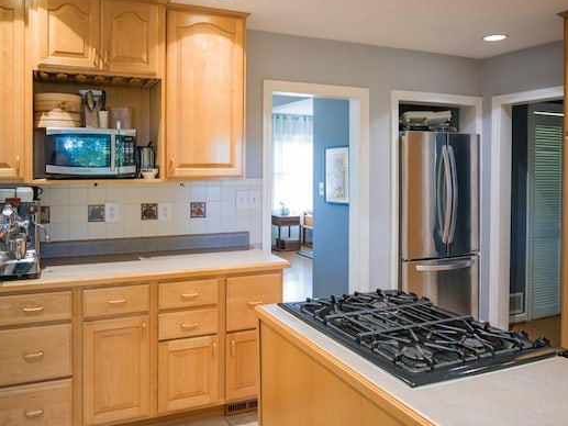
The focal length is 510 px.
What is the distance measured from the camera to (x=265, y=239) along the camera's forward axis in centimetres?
355

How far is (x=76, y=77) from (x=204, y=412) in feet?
6.72

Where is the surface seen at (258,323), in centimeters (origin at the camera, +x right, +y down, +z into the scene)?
(-10, 45, 211)

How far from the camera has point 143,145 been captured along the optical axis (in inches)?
126

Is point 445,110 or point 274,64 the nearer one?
point 274,64

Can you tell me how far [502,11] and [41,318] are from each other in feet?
10.2

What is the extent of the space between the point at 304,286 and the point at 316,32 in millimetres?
3712

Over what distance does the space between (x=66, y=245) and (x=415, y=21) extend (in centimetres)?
259

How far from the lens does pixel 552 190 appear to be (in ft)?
16.8

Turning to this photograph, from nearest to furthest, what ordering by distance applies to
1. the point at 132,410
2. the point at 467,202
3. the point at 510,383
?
the point at 510,383, the point at 132,410, the point at 467,202

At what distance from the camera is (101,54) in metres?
2.73

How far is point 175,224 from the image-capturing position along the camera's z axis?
3.37 metres

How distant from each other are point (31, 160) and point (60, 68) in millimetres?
510

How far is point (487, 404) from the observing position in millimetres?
1259

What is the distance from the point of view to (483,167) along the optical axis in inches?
171

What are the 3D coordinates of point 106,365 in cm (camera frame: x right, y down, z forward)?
(-92, 78, 266)

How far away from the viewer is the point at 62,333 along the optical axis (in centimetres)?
254

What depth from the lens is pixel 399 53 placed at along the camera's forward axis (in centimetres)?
399

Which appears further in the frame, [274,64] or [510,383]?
[274,64]

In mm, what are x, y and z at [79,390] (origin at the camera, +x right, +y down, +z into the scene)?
(-1036, 898, 2605)

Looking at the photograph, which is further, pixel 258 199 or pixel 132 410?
pixel 258 199

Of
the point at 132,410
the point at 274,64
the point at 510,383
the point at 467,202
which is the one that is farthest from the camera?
the point at 467,202

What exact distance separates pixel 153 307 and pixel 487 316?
2938 millimetres
